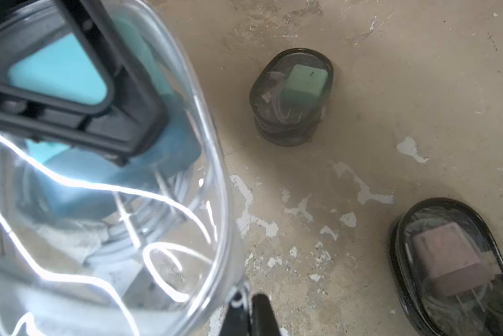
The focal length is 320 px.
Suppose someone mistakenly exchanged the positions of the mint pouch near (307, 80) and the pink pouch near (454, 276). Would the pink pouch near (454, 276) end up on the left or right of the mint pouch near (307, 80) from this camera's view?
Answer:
Left.
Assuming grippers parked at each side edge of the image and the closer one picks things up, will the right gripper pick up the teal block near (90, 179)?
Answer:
No.
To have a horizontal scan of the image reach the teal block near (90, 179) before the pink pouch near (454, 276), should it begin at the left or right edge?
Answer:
Left.
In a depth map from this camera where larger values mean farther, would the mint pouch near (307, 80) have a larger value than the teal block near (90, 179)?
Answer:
Yes.
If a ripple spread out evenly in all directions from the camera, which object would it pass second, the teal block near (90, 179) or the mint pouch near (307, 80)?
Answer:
The mint pouch.
